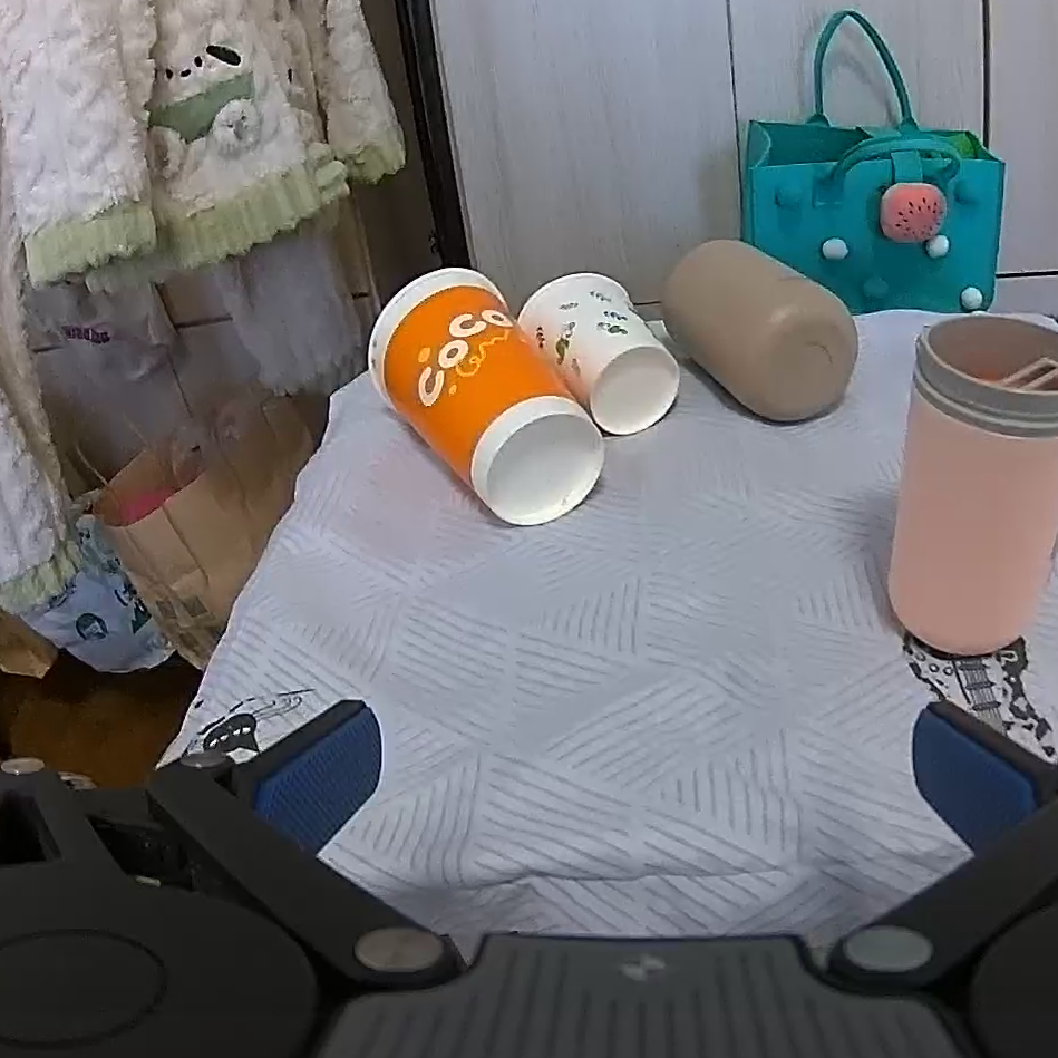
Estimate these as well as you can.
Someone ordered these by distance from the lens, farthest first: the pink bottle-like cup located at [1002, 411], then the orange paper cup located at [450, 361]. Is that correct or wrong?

wrong

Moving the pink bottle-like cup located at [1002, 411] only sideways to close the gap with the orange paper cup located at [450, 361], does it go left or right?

left

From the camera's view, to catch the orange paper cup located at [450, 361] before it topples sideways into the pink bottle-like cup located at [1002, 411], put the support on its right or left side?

right

